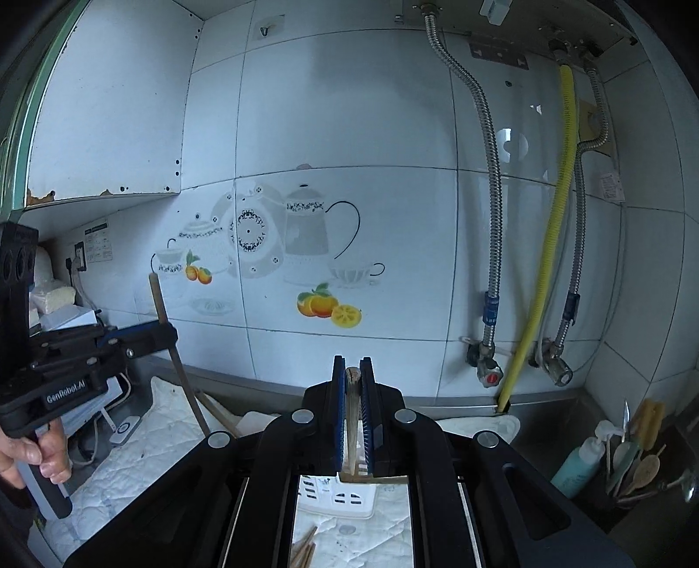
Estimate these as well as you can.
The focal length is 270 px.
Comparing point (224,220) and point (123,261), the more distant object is point (123,261).
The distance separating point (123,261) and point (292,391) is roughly 48.9 centimetres.
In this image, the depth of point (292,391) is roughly 44.7 centimetres.
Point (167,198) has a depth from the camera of 39.4 centimetres.
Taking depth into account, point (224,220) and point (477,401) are 51.8 centimetres apart.
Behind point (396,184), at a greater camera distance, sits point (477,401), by 6.3 centimetres.
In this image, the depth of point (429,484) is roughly 4.9 centimetres.
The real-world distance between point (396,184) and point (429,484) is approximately 34.9 centimetres.
